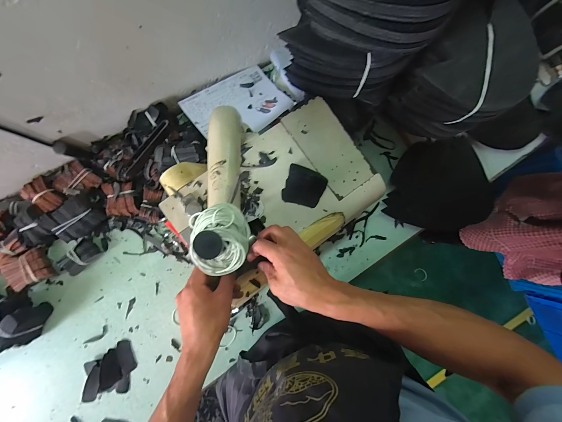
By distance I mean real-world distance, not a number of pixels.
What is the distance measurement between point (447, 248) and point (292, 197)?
127.1 centimetres

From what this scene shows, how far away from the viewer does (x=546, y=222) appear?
605 mm

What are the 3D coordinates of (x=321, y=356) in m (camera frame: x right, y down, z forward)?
(0.052, 0.188, 0.312)

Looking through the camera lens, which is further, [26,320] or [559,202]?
[559,202]

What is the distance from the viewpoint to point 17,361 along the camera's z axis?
473 mm

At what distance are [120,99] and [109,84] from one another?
41 mm

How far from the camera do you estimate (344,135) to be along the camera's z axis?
1.428ft

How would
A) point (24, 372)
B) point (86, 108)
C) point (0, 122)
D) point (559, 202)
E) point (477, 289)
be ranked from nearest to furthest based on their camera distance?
point (0, 122)
point (86, 108)
point (24, 372)
point (559, 202)
point (477, 289)

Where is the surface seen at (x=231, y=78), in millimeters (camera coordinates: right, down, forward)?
(-112, -300, 548)

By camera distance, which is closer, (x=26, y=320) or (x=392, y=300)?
(x=392, y=300)

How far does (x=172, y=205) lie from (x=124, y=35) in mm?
247

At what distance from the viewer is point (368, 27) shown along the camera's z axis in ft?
1.00

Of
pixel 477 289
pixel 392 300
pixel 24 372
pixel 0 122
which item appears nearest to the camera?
pixel 392 300

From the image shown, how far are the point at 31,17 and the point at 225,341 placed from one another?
1.873 feet

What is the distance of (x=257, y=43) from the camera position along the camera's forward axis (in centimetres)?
51.2

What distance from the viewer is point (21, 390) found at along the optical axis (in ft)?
1.54

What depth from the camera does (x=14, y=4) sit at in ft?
0.81

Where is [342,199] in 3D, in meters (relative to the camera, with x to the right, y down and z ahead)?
(0.108, -0.020, 0.426)

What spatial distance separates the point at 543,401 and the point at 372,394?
0.473ft

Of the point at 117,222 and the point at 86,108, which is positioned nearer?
the point at 86,108

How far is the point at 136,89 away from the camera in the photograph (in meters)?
0.43

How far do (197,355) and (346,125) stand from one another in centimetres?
42.7

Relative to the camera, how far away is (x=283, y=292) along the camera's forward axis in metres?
0.32
